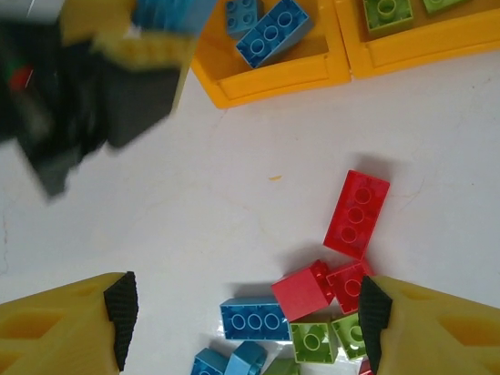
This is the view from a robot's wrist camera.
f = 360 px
Prompt: What's the horizontal offset of the long red brick at 356,213 from the tool tip in this view?
Response: Right: 8.5 cm.

Prompt: Suppose you drive the end effector forward by 11 cm. Would you still come up short of the long red brick at 356,213? (yes/no)
Response: Yes.

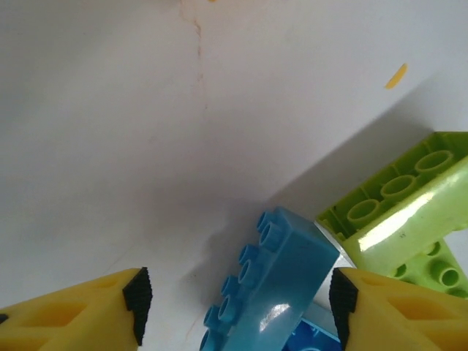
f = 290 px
Prompt: What's the horizontal offset of the blue brick at 281,285 from the tool tip in this view?
Response: Right: 1.5 cm.

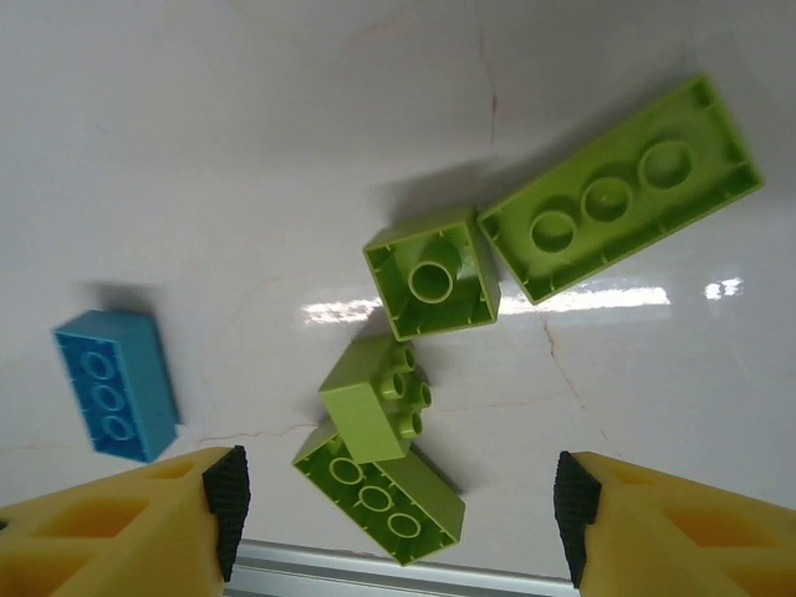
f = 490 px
Prompt: What's the horizontal offset of the blue lego at 115,383 from the tool tip in this view?
Response: Left: 11.9 cm.

